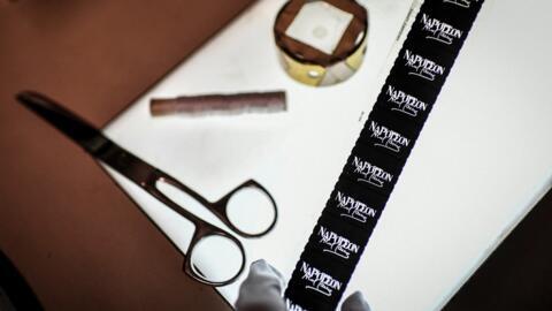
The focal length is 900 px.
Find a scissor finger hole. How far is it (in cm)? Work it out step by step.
Pixel: (216, 258)
Edge pixels: (190, 253), (242, 264)
Span in the image = √((242 − 190)² + (264 − 253)²) = 53 px
True span ≈ 3.1 cm
Depth = focal length × true span ÷ span in the image = 900 × 3.1 ÷ 53 = 52.6 cm
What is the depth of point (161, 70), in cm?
58.0
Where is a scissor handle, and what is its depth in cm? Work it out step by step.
Pixel: (198, 233)
Edge pixels: (154, 172), (231, 281)
Span in the image = √((231 − 154)² + (281 − 172)²) = 133 px
True span ≈ 7.9 cm
Depth = focal length × true span ÷ span in the image = 900 × 7.9 ÷ 133 = 53.5 cm
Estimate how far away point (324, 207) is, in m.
0.544
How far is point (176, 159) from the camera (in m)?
0.555
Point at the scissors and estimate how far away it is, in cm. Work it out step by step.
Pixel: (152, 188)
Edge pixels: (18, 93), (244, 250)
Span in the image = √((244 − 18)² + (250 − 93)²) = 275 px
True span ≈ 16.3 cm
Depth = focal length × true span ÷ span in the image = 900 × 16.3 ÷ 275 = 53.3 cm
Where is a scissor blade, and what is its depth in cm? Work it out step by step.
Pixel: (87, 137)
Edge pixels: (21, 92), (147, 176)
Span in the image = √((147 − 21)² + (176 − 92)²) = 151 px
True span ≈ 9.0 cm
Depth = focal length × true span ÷ span in the image = 900 × 9.0 ÷ 151 = 53.6 cm
